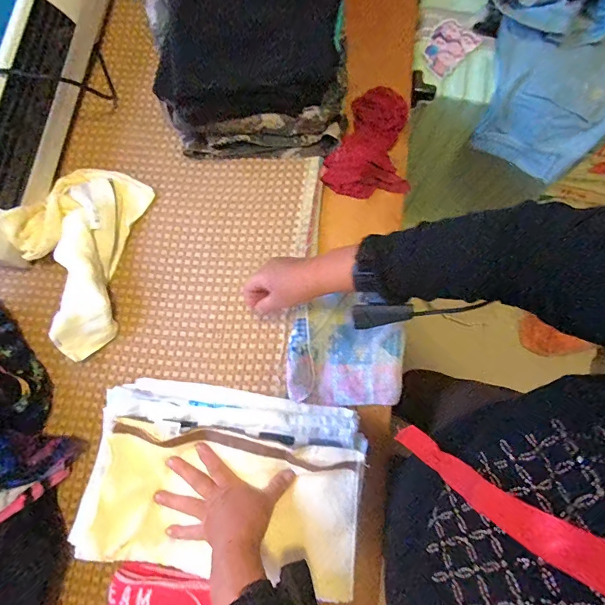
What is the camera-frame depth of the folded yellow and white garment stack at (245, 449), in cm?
49.8
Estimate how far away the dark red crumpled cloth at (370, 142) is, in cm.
63.5
